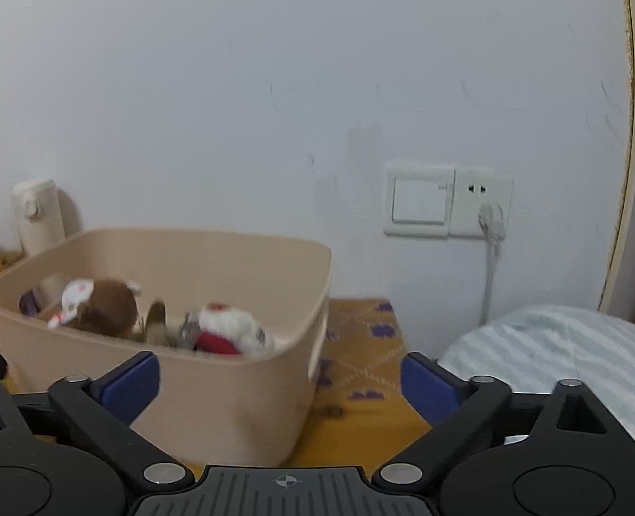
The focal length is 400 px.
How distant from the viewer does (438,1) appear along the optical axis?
404mm

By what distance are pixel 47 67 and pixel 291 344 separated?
0.496 m

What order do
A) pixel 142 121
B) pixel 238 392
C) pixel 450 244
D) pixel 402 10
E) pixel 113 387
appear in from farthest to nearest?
pixel 450 244
pixel 142 121
pixel 402 10
pixel 238 392
pixel 113 387

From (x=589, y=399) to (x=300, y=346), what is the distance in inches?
6.81

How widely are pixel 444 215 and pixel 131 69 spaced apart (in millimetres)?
434

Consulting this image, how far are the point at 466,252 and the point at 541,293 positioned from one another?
159mm

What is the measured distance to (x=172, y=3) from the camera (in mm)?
392

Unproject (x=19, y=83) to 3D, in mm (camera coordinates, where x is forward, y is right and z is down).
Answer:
(406, -409, -249)

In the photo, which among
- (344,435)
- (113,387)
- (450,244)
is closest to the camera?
(113,387)

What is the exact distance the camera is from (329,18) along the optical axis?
1.346 ft

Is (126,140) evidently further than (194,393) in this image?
Yes

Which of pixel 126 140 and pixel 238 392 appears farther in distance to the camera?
pixel 126 140

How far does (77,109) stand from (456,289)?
57.0 centimetres

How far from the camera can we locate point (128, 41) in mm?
405

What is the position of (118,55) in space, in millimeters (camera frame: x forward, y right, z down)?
(410, -242, -256)

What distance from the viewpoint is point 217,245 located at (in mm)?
408

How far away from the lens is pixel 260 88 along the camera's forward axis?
440 millimetres

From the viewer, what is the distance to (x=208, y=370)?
207 millimetres

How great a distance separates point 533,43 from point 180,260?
52.3cm

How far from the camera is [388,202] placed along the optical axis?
19.37 inches

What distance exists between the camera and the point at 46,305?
45.0 cm

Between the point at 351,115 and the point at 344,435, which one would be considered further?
the point at 351,115

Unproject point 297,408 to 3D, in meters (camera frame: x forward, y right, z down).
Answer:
(0.264, -0.013, 0.104)
